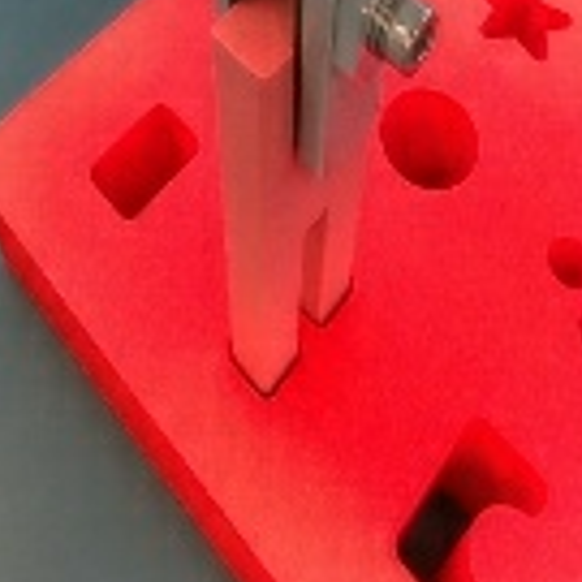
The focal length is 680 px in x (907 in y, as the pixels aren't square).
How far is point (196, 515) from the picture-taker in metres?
0.224

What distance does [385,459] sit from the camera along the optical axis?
0.637 ft

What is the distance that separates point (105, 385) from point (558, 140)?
0.172m

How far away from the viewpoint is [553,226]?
0.227 m

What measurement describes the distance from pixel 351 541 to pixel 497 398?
0.180 ft

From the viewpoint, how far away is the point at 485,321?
213mm

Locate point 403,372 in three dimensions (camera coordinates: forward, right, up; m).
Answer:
(0.205, 0.033, -0.018)

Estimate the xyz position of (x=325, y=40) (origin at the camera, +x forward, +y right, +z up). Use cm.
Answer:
(11.9, 0.6, 3.3)

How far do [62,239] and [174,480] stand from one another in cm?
7.0

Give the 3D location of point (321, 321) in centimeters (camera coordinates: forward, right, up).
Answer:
(20.6, 0.9, -0.7)

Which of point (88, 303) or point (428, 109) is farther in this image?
point (428, 109)

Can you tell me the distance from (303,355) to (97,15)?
198 mm

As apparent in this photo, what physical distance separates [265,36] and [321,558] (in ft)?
0.350

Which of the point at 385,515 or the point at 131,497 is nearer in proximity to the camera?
the point at 385,515

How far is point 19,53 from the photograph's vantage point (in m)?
0.315

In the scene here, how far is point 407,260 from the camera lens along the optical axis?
22.0 cm

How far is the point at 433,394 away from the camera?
0.664ft

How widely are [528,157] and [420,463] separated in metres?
0.097

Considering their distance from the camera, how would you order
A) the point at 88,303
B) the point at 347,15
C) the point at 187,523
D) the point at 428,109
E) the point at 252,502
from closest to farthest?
the point at 347,15 < the point at 252,502 < the point at 88,303 < the point at 187,523 < the point at 428,109

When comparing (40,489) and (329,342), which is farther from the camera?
(40,489)

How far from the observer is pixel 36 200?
22.3 cm

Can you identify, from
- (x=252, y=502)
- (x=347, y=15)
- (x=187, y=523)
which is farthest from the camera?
(x=187, y=523)

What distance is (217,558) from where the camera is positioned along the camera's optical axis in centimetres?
22.9
